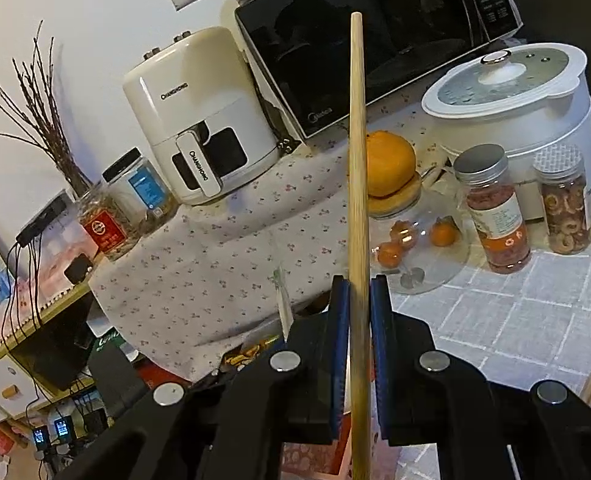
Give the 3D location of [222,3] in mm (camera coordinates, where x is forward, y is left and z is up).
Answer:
(742, 192, 539)

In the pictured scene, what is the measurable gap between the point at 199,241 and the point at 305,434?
2.186 ft

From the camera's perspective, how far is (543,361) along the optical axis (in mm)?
286

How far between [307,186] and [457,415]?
2.009 ft

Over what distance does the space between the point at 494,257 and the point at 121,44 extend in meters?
0.911

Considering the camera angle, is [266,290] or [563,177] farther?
[266,290]

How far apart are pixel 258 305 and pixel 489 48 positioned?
659 mm

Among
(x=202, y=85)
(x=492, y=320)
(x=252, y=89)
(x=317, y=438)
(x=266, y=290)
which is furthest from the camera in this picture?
(x=266, y=290)

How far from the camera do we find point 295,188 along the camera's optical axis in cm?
66.2

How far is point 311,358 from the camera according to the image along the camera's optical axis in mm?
87

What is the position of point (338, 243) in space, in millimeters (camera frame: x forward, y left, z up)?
(711, -82, -7)

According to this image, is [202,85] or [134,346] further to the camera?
[134,346]

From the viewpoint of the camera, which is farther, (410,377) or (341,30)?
(341,30)

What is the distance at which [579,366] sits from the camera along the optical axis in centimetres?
25.5

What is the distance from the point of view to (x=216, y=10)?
74.9cm

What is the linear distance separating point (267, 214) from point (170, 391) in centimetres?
61.7

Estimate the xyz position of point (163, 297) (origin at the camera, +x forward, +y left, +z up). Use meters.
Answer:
(0.755, 0.280, -0.124)

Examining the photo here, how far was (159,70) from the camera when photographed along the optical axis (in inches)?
22.45

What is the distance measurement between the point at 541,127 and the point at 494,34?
12.28 inches

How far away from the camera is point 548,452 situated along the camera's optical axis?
0.049 metres

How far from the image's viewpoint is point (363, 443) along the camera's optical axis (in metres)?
0.113

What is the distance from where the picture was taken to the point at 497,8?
1.599 ft

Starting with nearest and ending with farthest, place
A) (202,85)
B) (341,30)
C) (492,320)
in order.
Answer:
(492,320), (341,30), (202,85)
